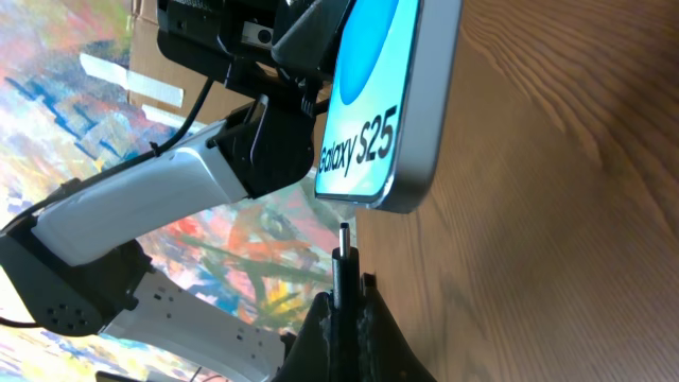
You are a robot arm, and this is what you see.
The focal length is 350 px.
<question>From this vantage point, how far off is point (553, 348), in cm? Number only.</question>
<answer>27.5</answer>
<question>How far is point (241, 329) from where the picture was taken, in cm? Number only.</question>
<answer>42.2</answer>
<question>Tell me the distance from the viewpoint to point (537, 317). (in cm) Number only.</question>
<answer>29.8</answer>
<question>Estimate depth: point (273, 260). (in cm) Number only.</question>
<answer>118.0</answer>
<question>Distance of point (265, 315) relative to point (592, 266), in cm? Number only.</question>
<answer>128.7</answer>
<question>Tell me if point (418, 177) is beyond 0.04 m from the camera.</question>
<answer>Yes</answer>
